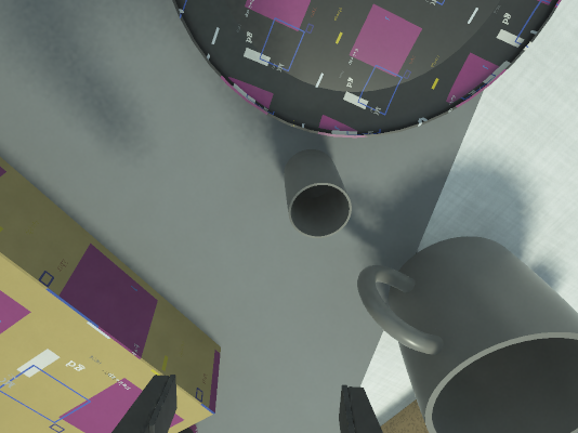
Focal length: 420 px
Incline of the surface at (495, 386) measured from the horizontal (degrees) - 87 deg
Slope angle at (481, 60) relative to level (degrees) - 23 deg
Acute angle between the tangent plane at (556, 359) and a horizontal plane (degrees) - 88 deg
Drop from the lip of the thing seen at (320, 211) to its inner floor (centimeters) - 4 cm
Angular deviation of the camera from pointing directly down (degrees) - 30 deg
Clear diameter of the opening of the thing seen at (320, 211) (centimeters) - 3 cm
